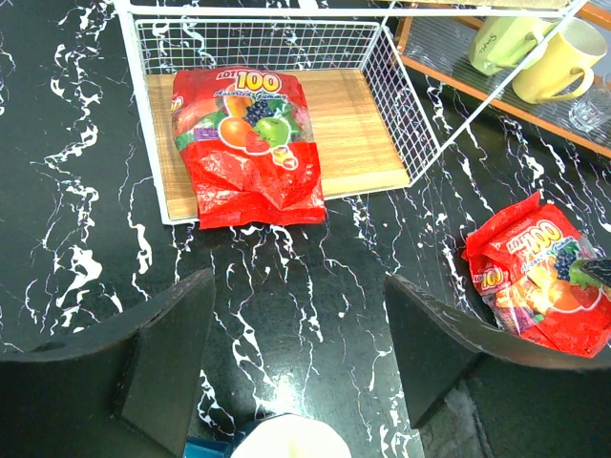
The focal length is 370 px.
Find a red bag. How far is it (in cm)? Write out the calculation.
Location: (241, 118)
Opposite edges: (237, 67), (254, 221)
Size in pixels = sqrt((254 - 237)^2 + (221 - 67)^2) = 155 px
True size: about 16.4 cm
Distance = focal length * true size / size in pixels = 370 * 16.4 / 155 = 39.1 cm
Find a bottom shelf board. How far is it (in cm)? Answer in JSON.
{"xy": [361, 162], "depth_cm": 46.1}
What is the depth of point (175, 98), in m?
0.40
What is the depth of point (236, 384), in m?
0.34
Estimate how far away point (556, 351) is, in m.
0.08
